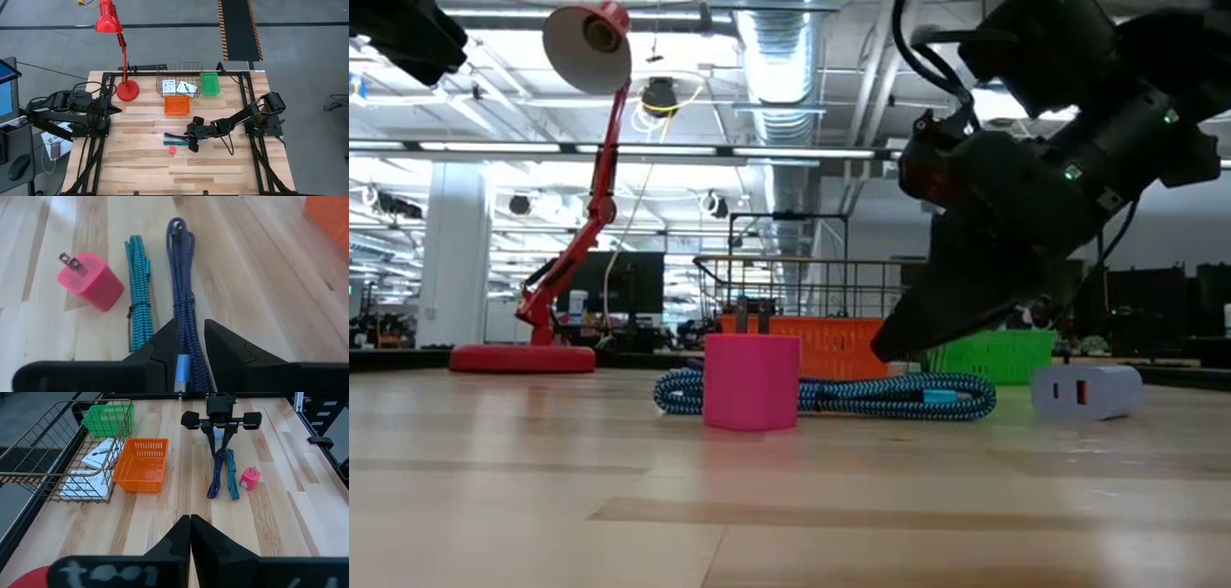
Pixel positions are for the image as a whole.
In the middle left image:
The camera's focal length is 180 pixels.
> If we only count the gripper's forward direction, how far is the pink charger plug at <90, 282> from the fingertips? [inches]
1.2
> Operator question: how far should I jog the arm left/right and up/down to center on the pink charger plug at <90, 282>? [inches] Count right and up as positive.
(-2.9, 0.7)
